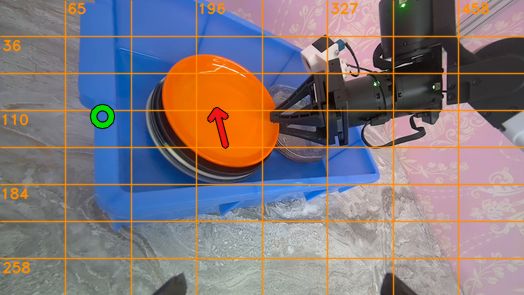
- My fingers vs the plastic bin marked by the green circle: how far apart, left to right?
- To be in line with the plastic bin marked by the green circle, the fingertips should slide 12.0 centimeters to the left.
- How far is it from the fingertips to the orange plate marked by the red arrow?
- The distance separating the orange plate marked by the red arrow from the fingertips is 22.3 centimeters.
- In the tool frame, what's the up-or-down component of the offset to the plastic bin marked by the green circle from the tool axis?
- In the wrist view, the vertical jog that puts the tool tip in line with the plastic bin marked by the green circle is 5.6 centimeters up.
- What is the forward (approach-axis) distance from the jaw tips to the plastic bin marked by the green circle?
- Depth-wise, along the approach, the plastic bin marked by the green circle lies in front of the fingers by 7.3 centimeters.
